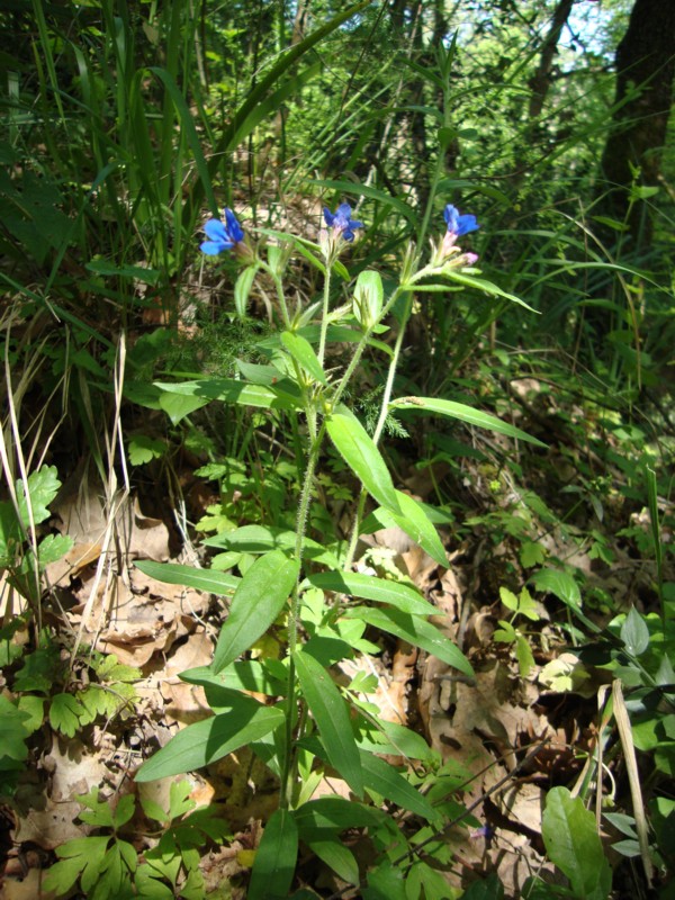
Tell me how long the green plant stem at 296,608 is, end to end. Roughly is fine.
Around 224 millimeters.
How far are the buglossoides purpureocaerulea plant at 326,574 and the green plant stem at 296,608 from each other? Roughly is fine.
Around 25 millimeters.
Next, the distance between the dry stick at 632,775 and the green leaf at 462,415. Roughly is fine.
Around 232 millimeters.
